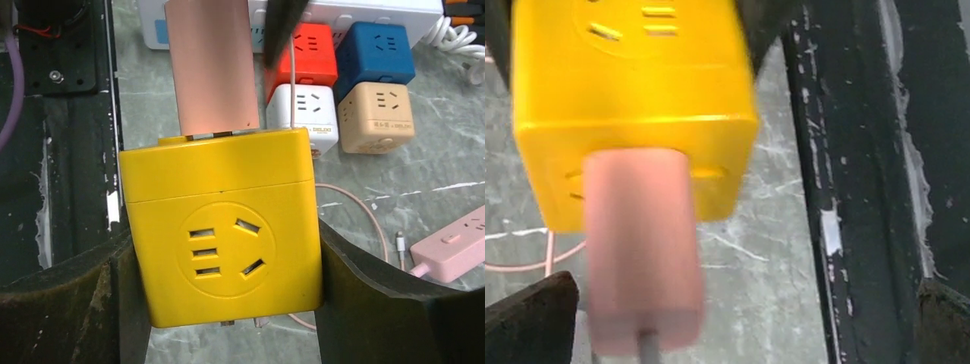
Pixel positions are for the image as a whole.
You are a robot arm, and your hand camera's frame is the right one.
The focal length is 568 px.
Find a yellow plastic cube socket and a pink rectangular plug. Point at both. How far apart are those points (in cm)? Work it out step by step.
Yellow plastic cube socket: at (634, 48), depth ≈ 14.0 cm
Pink rectangular plug: at (641, 249), depth ≈ 13.0 cm
Offset in the image plane ≈ 4.9 cm
Depth offset = 14.0 − 13.0 = 1.0 cm
Total distance = √(offset in the image plane² + depth offset²) = √(4.9² + 1.0²) = 5.0 cm
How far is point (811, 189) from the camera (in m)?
0.38
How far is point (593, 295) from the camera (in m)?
0.13
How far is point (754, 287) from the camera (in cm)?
36.8
